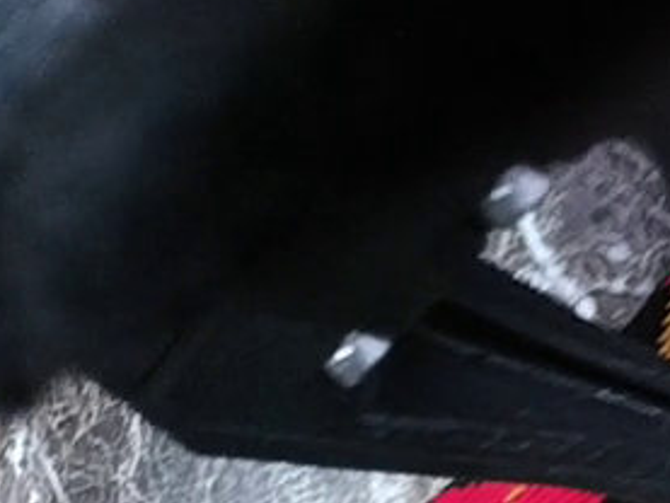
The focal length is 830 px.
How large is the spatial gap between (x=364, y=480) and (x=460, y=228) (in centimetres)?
12.2

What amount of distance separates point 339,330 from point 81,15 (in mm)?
39

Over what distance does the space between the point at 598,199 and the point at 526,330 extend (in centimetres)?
10.4

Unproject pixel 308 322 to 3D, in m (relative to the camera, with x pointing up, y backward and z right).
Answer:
(-0.006, -0.071, -0.002)

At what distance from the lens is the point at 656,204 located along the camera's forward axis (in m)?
0.180

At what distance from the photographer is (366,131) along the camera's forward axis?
0.054 metres

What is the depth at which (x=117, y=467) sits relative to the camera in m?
0.208

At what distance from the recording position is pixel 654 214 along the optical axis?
0.179 m

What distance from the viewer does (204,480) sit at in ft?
0.640

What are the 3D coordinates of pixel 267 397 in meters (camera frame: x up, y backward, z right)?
(-0.013, -0.075, -0.006)

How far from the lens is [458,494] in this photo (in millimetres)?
153

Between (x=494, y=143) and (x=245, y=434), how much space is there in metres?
0.037

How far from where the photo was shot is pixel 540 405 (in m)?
0.083

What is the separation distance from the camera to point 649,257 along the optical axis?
0.174m

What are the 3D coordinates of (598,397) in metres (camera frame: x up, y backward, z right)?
(-0.016, -0.086, 0.029)

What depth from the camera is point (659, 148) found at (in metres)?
0.061
